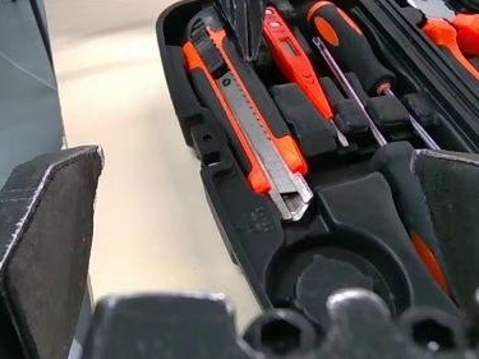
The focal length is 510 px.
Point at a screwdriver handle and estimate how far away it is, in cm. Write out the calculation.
Pixel: (351, 49)
Edge pixels: (336, 56), (363, 36)
Apparent size = √((363 - 336)² + (56 - 36)²) = 34 px
Physical size ≈ 2.0 cm
Distance from the camera = focal length · physical size / apparent size = 510 · 2.0 / 34 = 30.0 cm
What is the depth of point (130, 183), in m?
0.267
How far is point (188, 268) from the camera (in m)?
0.235
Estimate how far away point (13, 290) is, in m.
0.060
